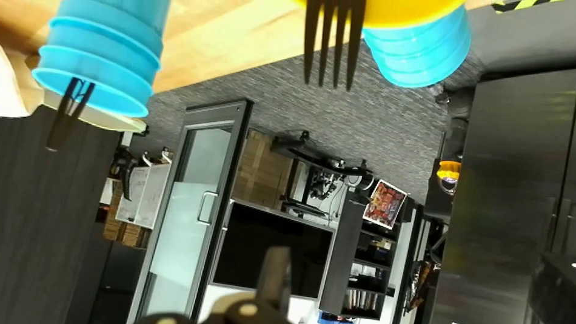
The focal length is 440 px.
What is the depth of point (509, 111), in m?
2.14
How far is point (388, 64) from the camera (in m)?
0.33
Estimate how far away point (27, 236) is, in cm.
101.7
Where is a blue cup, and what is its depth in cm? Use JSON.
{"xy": [419, 52], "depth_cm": 31.5}
